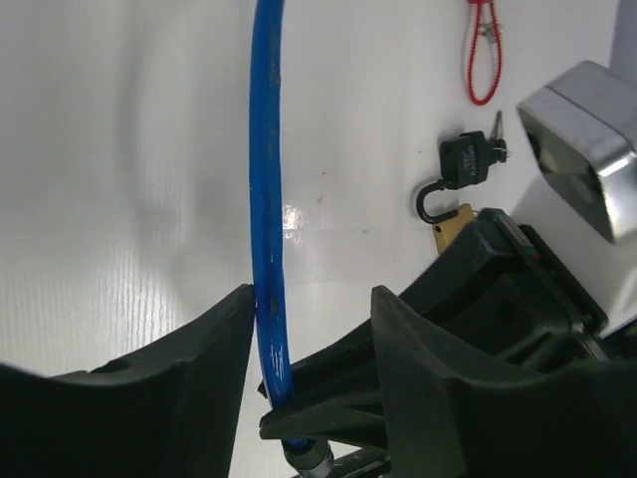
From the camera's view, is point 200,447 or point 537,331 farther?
point 537,331

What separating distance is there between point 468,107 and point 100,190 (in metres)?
0.379

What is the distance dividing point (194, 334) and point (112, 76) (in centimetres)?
22.2

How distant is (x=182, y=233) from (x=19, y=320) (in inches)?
4.36

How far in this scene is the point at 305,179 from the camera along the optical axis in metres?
0.331

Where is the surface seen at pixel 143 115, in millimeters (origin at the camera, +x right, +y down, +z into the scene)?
(-118, -86, 257)

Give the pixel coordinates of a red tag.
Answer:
(477,1)

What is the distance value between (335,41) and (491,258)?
267 millimetres

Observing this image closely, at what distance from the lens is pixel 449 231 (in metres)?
0.419

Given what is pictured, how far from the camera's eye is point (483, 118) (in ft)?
1.475

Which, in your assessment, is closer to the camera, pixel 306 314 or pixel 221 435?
pixel 221 435

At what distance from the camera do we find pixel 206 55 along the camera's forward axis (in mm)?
273

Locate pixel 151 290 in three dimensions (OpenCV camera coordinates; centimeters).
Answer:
(-12.1, 3.3, 27.5)

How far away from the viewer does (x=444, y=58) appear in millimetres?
402

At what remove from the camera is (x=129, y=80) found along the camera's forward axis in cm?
24.9

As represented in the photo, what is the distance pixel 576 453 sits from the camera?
0.119 ft

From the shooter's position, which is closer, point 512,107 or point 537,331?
point 537,331

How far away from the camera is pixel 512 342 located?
0.122 metres
